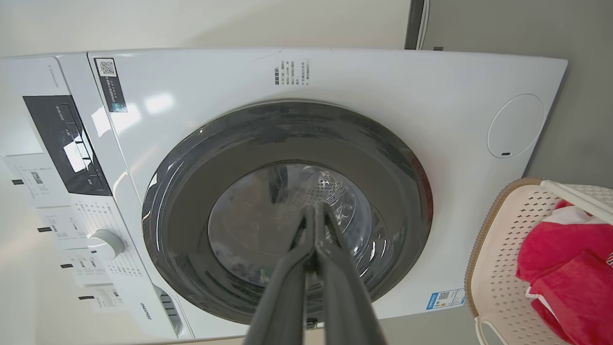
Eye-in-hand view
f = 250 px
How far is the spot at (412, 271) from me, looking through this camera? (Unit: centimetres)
53.9

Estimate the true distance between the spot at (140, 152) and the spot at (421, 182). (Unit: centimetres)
41.5

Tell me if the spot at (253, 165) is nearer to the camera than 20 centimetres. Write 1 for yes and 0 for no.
0

